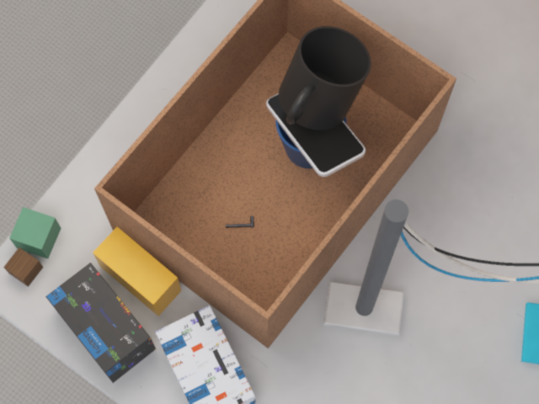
Input: What's the depth of the spot at [139, 299] in this frame? Report lengths in m. Number only.
Output: 1.46
Input: How far does the camera sit from the spot at [56, 37]? Report lengths in m. Number only.
Output: 2.62
Input: Depth estimate for the box at [101, 322], please. Report lengths in m. Number only.
Output: 1.39
Input: Could you estimate how far the spot at [488, 400] is from the camera? Report lengths in m. Number only.
Output: 1.43
Input: Work out how far the mug at [331, 65] is from the block at [35, 232]. Report lengths in m. Number only.
Output: 0.44
Input: Find the depth of the block at [35, 232]. Report lengths in m. Number only.
Output: 1.46
